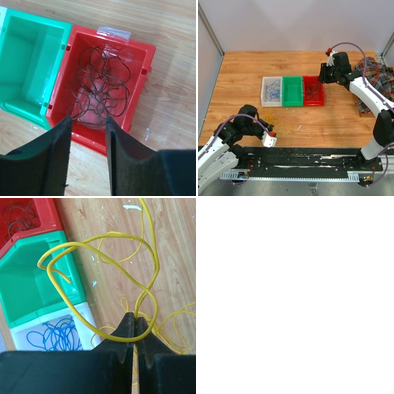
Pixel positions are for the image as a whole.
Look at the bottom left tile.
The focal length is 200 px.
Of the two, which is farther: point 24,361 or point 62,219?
point 62,219

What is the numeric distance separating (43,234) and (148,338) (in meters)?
0.28

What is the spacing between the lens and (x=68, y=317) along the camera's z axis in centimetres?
39.2

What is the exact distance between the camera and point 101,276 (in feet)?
1.08

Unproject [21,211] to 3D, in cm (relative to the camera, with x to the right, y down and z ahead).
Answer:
(-15.4, -17.5, 44.6)

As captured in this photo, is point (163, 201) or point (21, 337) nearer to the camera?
point (163, 201)

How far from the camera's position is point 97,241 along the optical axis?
320 mm

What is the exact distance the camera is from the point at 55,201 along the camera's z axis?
0.37 m

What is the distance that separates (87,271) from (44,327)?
0.541 ft

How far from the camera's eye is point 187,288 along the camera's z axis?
0.23 m

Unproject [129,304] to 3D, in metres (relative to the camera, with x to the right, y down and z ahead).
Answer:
(0.048, 0.012, 0.298)

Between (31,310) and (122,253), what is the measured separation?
249mm

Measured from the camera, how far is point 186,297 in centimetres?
23.0

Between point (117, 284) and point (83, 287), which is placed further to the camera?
point (83, 287)

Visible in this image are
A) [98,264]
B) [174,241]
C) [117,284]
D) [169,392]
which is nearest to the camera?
[169,392]

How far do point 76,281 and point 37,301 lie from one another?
167 mm

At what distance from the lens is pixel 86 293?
1.191 feet

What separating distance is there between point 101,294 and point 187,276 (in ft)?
0.50

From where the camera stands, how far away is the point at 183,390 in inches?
1.14

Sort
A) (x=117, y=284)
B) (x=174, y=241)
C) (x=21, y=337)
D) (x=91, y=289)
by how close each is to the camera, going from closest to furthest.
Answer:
(x=174, y=241), (x=117, y=284), (x=91, y=289), (x=21, y=337)

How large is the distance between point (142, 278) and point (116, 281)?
5.0 cm

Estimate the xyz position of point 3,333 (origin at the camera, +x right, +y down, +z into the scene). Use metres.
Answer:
(-0.288, 0.118, 0.681)

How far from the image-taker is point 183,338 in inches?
9.58
